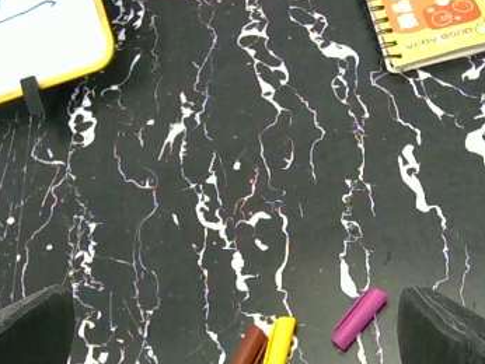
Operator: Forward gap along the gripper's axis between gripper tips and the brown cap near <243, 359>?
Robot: Something like 7.2 centimeters.
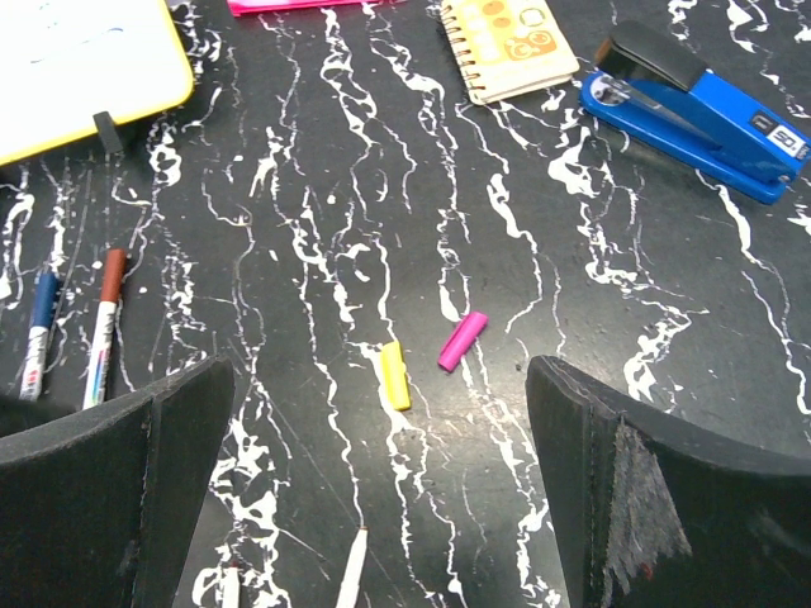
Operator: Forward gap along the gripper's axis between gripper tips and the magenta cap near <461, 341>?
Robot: Something like 10.0 centimeters.
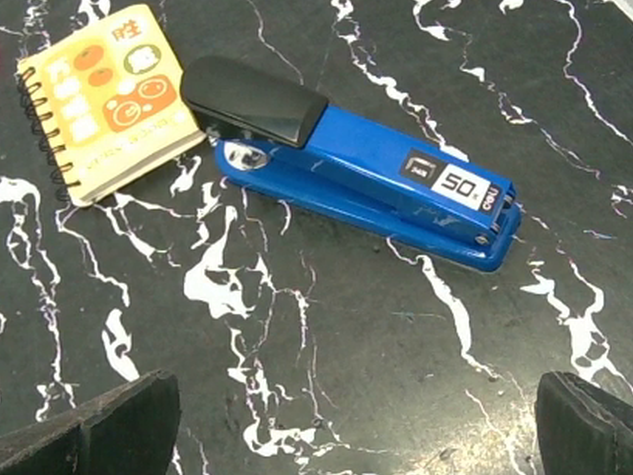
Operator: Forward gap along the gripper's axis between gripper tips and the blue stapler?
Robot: Something like 11.3 centimeters.
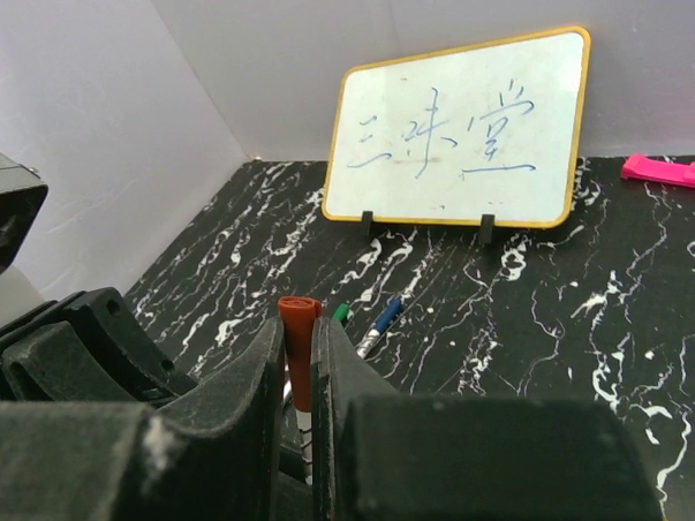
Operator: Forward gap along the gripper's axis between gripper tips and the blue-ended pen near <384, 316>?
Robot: Something like 18.7 centimeters.
